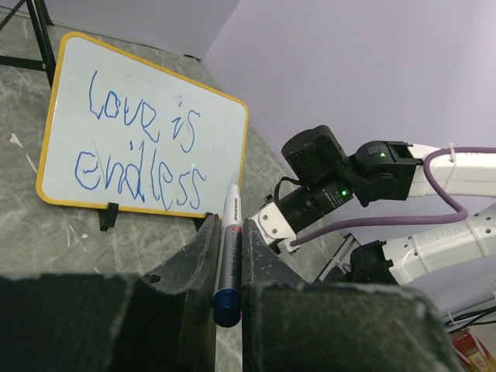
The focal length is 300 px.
In the real world, how wide is the whiteboard? (in inches)
Answer: 8 inches.
How much length does the whiteboard have? (in inches)
Answer: 12 inches.
If I'm looking through this camera, how far away is the marker? (in inches)
Answer: 4 inches.
